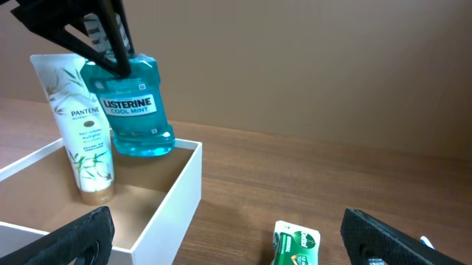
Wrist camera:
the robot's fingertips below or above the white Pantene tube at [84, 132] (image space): below
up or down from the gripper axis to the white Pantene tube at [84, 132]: down
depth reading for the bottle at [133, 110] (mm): 265
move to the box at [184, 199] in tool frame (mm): left: 60, then down: 121, then forward: 154
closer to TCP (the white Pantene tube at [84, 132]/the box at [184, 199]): box
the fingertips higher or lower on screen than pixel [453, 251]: higher
